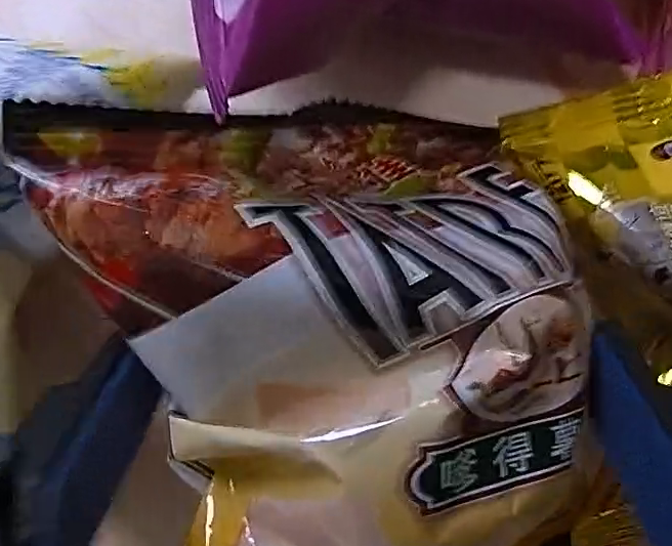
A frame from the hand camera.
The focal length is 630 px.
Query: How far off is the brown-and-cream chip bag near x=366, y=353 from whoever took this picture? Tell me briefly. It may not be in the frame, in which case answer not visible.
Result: 9.0 cm, roughly.
